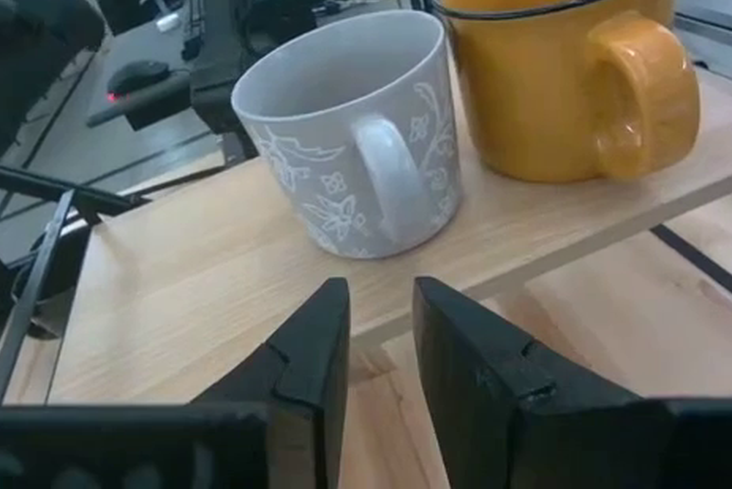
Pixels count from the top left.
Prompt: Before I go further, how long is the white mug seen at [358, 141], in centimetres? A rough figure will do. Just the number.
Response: 12

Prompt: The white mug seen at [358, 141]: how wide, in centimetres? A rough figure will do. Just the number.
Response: 8

